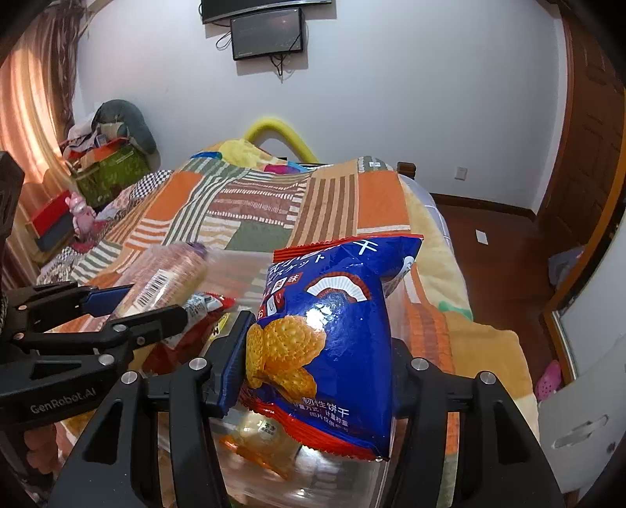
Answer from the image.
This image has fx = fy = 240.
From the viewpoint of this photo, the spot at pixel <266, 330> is 8.6cm away.
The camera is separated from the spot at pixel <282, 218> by 48.9cm.
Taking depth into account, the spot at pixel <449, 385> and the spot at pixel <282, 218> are 45.4cm apart.
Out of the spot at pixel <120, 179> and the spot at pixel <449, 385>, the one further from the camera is the spot at pixel <120, 179>.
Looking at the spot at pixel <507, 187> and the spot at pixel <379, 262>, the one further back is the spot at pixel <507, 187>.
